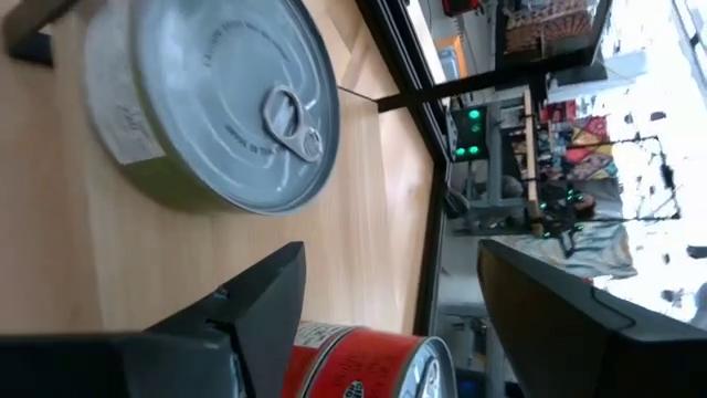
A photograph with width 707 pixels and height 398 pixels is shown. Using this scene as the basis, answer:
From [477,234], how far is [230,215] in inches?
145.87

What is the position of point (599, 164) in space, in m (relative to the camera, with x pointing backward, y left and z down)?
(-3.555, -2.490, -0.347)

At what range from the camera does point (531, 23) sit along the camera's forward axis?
4.424 m

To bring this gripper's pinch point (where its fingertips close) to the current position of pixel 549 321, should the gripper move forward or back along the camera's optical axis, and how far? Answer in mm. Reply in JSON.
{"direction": "back", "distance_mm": 38}

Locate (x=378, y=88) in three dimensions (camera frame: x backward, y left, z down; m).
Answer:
(-0.386, -0.030, -0.118)

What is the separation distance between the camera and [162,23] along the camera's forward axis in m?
0.104

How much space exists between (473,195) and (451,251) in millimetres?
612

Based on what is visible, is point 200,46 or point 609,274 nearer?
point 200,46

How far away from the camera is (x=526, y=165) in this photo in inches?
125.21

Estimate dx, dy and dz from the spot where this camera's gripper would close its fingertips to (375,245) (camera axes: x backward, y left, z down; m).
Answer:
(-0.143, -0.007, 0.015)

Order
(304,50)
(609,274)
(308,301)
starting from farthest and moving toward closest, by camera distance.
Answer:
(609,274)
(308,301)
(304,50)

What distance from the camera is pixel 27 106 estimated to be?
12.5 cm

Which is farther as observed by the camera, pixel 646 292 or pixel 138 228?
pixel 646 292

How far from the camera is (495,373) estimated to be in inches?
101.76

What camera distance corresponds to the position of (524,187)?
3.058 m

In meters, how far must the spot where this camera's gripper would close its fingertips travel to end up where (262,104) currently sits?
0.071

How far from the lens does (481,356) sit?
9.262 feet

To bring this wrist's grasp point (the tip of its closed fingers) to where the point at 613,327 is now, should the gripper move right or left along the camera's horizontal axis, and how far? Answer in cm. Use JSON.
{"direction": "right", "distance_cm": 3.2}

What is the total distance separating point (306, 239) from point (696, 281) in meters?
4.254

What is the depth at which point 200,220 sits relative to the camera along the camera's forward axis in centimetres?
13.3

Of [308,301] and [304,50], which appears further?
[308,301]

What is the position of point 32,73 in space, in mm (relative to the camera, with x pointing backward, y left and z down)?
(-127, 113, -45)

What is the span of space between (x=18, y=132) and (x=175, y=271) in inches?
2.84

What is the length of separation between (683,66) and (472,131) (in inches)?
82.19

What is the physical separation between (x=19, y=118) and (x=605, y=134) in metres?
4.392

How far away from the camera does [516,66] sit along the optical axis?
9.35 inches

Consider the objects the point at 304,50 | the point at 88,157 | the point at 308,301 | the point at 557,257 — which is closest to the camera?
the point at 88,157
